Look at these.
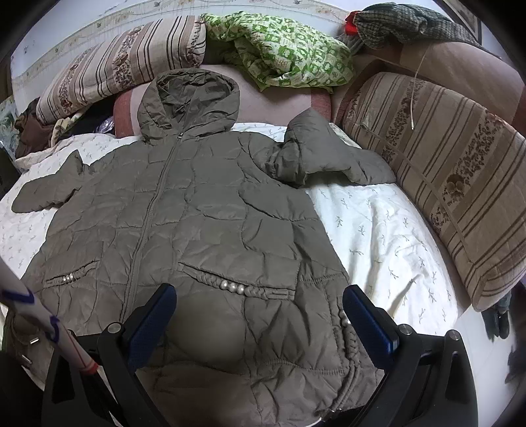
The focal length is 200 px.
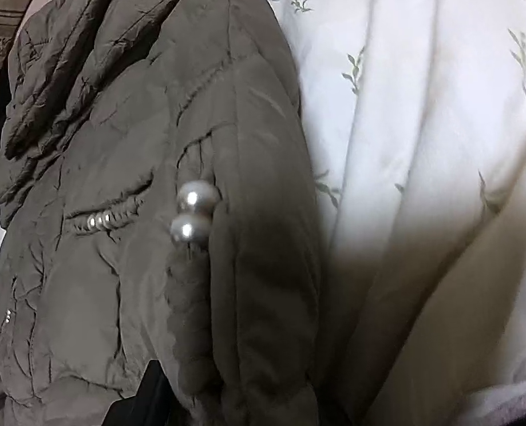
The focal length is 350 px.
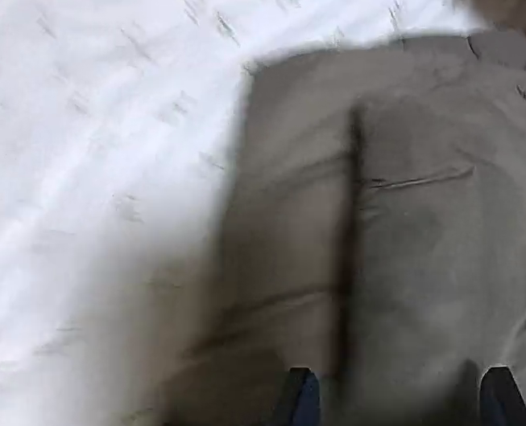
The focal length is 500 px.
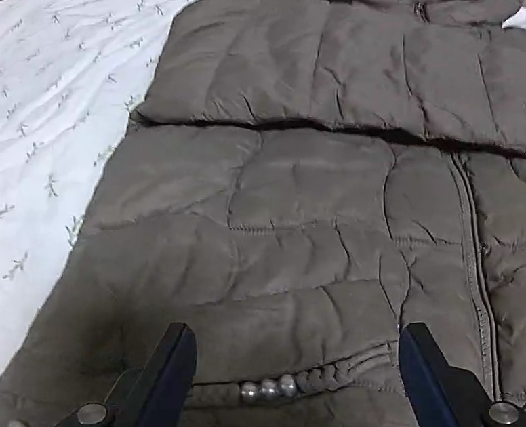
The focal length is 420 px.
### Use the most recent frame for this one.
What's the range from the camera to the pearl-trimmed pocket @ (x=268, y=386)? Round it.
Roughly 19 cm.

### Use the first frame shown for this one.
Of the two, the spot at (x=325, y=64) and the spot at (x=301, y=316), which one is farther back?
The spot at (x=325, y=64).

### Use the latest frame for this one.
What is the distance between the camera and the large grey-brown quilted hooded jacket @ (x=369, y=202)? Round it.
Roughly 25 cm.

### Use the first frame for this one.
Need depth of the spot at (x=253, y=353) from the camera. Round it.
Roughly 17 cm.

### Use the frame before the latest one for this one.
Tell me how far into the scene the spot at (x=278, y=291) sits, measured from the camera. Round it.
Roughly 16 cm.

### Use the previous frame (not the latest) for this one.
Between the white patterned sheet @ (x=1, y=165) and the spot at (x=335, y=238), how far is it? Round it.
Roughly 24 cm.

